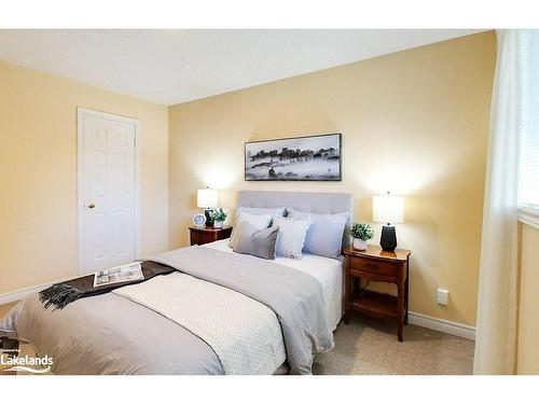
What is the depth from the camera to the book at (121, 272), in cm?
187.3
